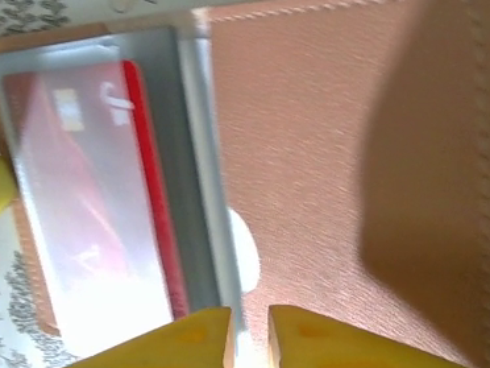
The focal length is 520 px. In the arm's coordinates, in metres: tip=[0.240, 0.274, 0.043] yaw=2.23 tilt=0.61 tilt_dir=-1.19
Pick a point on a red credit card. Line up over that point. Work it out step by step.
Red credit card: at (84, 154)
Where the gripper would land: (311, 269)
Error right in the picture ≈ -0.060 m
Error up in the picture ≈ 0.019 m
Picture right, in the arm's axes = (cos(yaw), sin(yaw)) = (cos(2.23), sin(2.23)) = (-0.612, 0.790)
Picture up, in the arm's axes = (-sin(yaw), cos(yaw)) = (-0.790, -0.612)
Move = error right · picture right + error up · picture up = -0.060 · (-0.612, 0.790) + 0.019 · (-0.790, -0.612) = (0.022, -0.059) m
Target = tip + move = (0.240, 0.274) + (0.022, -0.059) = (0.262, 0.215) m
Length of the move = √(0.022² + (-0.059)²) = 0.063 m
Already lined up (within 0.02 m)? 0.063 ≥ 0.02, so no
